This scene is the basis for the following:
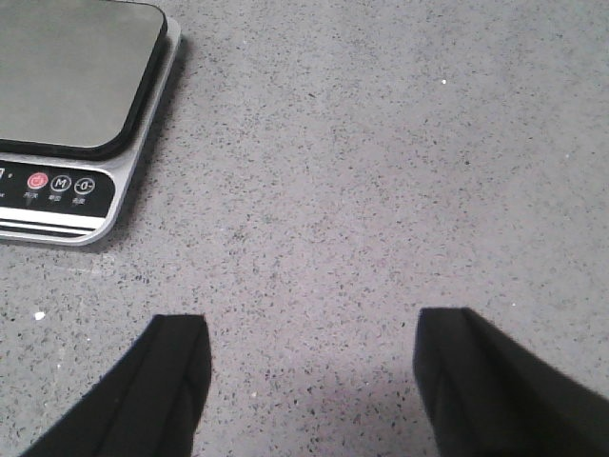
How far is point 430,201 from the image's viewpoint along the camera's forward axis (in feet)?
1.057

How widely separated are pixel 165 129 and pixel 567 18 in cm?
37.6

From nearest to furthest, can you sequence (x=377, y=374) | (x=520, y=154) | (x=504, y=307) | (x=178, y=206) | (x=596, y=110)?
1. (x=377, y=374)
2. (x=504, y=307)
3. (x=178, y=206)
4. (x=520, y=154)
5. (x=596, y=110)

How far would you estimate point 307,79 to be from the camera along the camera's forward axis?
1.246 ft

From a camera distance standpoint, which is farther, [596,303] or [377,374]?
[596,303]

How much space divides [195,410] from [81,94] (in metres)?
0.275

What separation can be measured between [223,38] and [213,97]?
0.069 meters

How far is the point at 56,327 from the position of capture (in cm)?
26.7

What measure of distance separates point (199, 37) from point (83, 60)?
0.350 ft

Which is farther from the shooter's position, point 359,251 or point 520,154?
point 520,154

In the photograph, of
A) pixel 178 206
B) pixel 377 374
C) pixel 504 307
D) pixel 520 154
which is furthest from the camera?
pixel 520 154

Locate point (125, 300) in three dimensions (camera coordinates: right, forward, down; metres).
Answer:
(-0.103, 0.276, 0.049)

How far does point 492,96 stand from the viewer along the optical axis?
0.378 metres

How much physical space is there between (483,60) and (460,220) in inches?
6.57

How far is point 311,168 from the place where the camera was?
13.09 inches

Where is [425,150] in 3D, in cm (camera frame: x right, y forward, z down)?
(9.2, 34.6, -4.9)

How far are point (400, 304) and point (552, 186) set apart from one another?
0.148m

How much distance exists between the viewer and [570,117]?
0.370 m

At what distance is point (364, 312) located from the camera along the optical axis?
0.278 m

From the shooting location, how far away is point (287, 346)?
0.874ft

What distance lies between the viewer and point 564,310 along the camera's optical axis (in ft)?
0.934

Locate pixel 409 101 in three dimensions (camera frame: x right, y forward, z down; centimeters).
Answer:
(8.5, 37.2, -9.2)

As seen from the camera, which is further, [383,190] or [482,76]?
[482,76]
